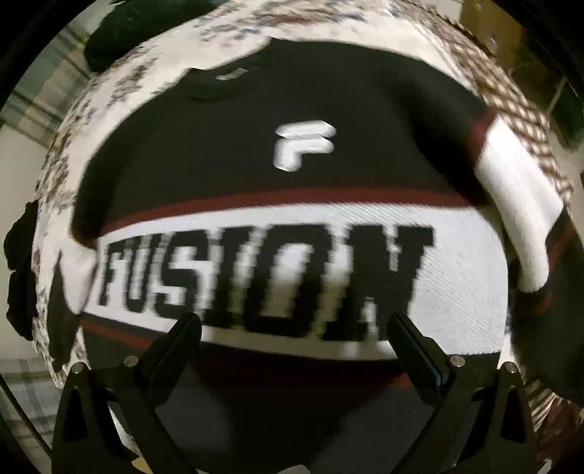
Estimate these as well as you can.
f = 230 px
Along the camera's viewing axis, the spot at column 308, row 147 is 18.0 cm out.
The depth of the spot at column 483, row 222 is 13.4 cm.
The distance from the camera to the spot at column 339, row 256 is 16.0 cm.
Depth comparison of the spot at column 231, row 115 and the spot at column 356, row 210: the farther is the spot at column 231, row 115.
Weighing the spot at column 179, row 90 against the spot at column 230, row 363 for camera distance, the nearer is the spot at column 230, row 363.
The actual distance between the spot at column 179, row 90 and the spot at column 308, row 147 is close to 24.9 cm.
